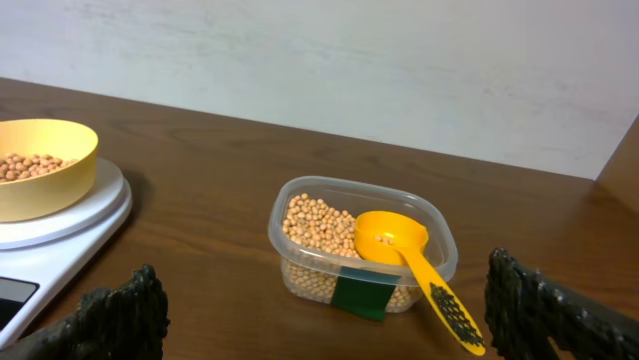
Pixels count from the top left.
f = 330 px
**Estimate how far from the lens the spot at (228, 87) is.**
0.584 m.

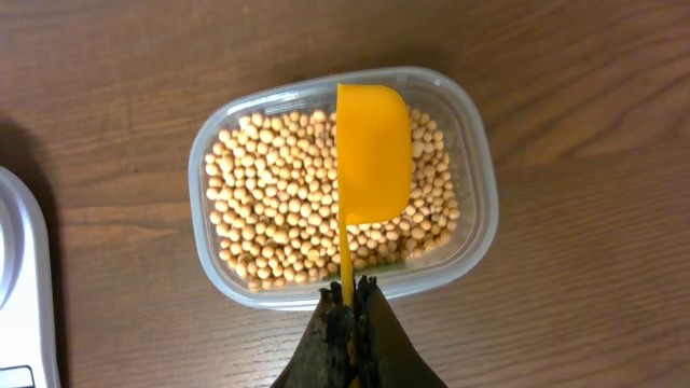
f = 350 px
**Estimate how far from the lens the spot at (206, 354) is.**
0.255 m.

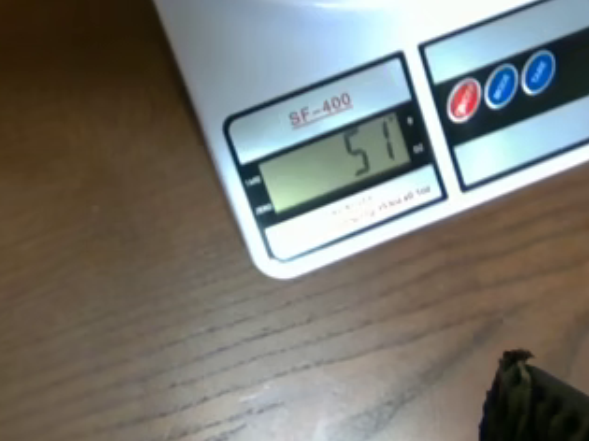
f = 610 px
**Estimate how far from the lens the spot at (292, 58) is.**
0.205 m.

